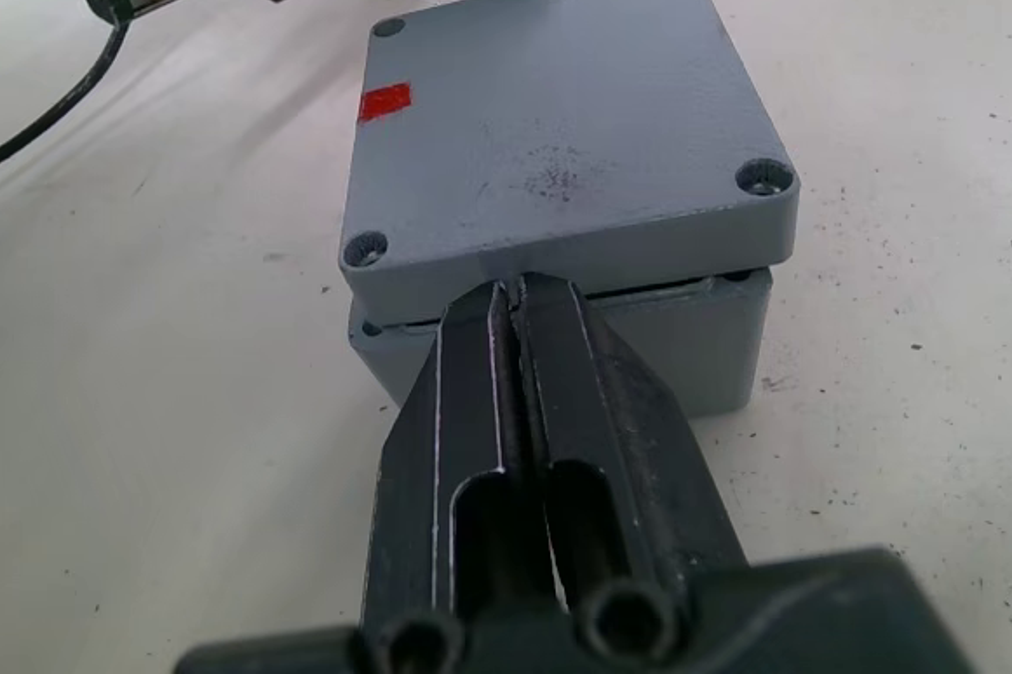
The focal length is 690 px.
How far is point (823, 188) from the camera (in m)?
0.16
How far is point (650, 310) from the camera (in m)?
0.10
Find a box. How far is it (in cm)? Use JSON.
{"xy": [674, 345], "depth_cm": 10.9}
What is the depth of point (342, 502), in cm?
12.9
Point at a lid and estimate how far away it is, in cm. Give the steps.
Pixel: (563, 126)
Opposite edges: (351, 168), (762, 103)
Span in pixels = √((762 - 351)² + (168 - 103)²) = 416 px
True span ≈ 6.6 cm
Distance from the camera = focal length · true span / span in pixels = 690 · 6.6 / 416 = 10.9 cm
